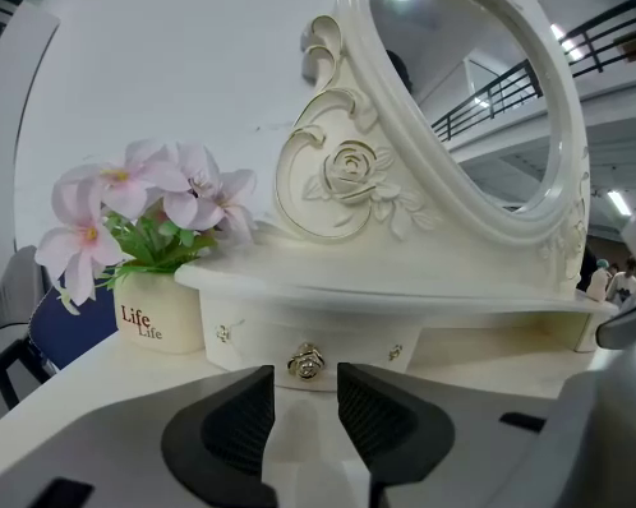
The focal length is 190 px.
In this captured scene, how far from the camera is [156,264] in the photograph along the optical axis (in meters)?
0.124

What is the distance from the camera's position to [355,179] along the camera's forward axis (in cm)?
20.0

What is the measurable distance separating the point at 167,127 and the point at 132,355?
1.055ft

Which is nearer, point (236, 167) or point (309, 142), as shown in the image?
point (309, 142)

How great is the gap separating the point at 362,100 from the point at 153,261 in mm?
270

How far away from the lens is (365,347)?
0.404ft

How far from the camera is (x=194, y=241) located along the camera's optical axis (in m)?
0.118

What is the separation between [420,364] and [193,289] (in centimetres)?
22.4

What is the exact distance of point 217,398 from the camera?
0.057 metres

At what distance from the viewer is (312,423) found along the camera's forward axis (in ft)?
0.336

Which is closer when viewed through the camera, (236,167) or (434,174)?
(434,174)

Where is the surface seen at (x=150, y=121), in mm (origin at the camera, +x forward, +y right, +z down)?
(223, -269, -228)

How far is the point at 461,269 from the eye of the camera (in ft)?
0.792

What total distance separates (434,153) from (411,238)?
105 millimetres

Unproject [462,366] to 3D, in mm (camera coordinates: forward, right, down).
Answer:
(164, 161, 118)

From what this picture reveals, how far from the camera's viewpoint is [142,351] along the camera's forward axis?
125 mm

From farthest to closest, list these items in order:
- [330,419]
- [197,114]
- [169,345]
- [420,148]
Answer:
[197,114], [420,148], [169,345], [330,419]

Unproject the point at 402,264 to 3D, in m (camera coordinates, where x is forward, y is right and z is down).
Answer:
(0.237, 0.108, 0.012)

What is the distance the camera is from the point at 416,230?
0.232 m

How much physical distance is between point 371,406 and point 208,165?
16.7 centimetres

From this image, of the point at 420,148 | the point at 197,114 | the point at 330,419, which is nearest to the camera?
the point at 330,419

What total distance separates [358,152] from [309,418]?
24.8 centimetres
